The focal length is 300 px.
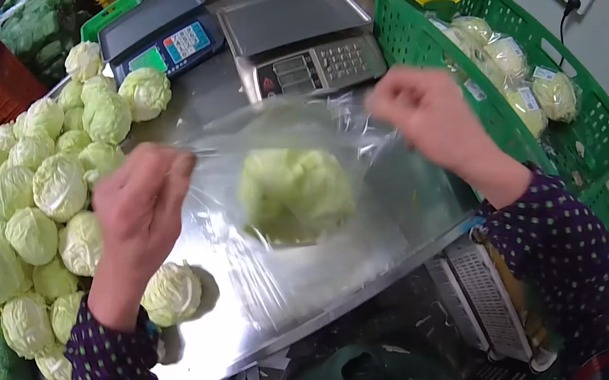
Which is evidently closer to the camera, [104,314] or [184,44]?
[104,314]

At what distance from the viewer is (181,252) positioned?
57.7 cm

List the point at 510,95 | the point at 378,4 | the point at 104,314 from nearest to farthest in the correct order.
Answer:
the point at 104,314 < the point at 510,95 < the point at 378,4

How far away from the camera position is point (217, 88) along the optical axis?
0.714 meters

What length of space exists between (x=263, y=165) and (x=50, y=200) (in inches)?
18.38

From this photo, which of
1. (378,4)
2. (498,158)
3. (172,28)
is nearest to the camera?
(498,158)

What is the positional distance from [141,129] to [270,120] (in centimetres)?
36.2

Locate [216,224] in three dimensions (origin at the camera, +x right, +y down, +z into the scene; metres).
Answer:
(-0.173, 0.066, 0.570)

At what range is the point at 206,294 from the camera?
1.716 ft

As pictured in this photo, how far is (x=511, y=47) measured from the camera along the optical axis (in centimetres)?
56.0

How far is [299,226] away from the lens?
339 mm

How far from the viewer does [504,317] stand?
2.523 ft

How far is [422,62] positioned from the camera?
1.857 ft

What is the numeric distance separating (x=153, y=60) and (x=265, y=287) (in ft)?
2.201

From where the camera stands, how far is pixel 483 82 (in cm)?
40.0

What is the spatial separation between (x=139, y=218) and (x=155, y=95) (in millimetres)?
577

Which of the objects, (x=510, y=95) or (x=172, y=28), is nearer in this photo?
(x=510, y=95)

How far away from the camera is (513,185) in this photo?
0.213 metres

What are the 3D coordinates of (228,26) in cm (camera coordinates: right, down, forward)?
(-18.6, -41.1, 64.1)

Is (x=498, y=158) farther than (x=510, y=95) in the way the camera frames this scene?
No

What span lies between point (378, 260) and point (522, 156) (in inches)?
12.72

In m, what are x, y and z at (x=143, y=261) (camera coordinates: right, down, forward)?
(-0.118, 0.050, 0.189)

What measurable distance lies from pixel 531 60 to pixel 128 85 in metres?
1.038
